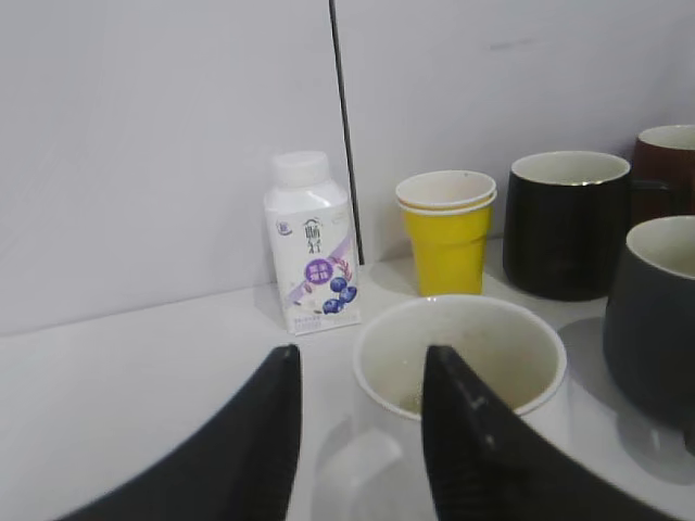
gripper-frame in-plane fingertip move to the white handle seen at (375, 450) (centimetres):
right: 1, then down: 6
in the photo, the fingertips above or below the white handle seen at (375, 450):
above
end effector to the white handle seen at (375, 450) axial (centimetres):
4
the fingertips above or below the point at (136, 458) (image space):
above
